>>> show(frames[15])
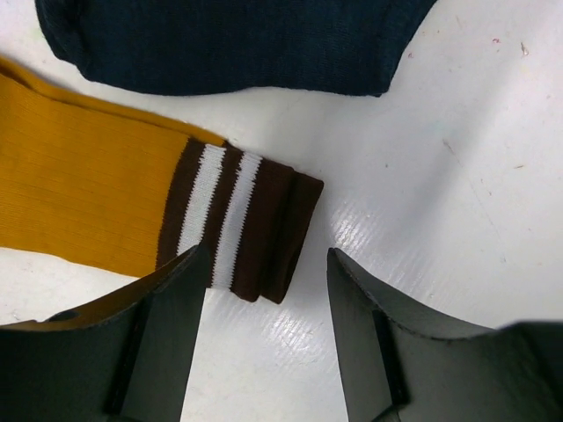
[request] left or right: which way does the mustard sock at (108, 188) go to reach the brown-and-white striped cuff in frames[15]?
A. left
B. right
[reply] B
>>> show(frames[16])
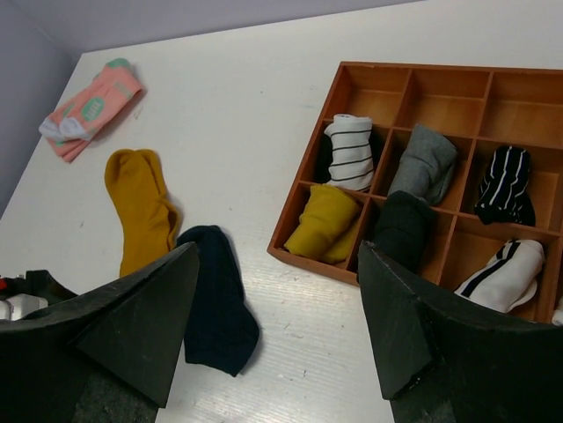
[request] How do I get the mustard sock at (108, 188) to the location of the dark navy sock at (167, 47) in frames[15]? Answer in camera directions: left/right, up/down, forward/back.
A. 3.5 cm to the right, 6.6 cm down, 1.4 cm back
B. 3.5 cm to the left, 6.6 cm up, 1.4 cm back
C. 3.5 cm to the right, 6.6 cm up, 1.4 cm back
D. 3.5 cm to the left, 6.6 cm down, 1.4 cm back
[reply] C
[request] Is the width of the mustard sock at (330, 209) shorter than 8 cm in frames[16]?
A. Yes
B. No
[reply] A
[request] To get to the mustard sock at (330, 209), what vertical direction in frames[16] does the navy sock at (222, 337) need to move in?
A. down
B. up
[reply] B
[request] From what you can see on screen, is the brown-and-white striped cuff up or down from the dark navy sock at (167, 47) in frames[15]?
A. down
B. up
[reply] A
